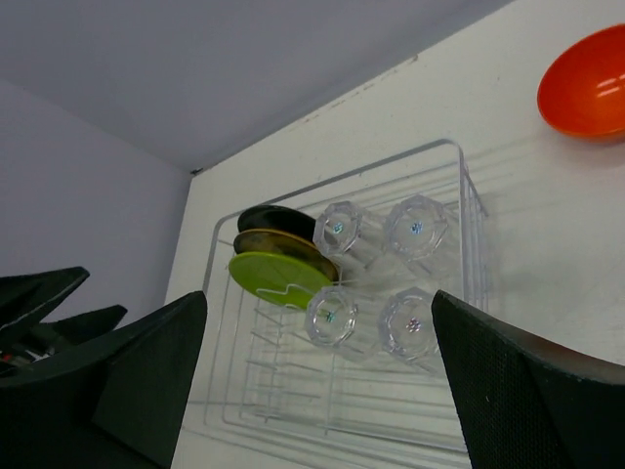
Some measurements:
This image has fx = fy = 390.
Relative to the gripper's fingertips, the more distant of the green plate at 274,277 and the rack at 283,396 is the rack.
Of the black plate at 274,217 and the bowl at 582,85, the object with the smaller distance to the gripper's fingertips is the black plate.
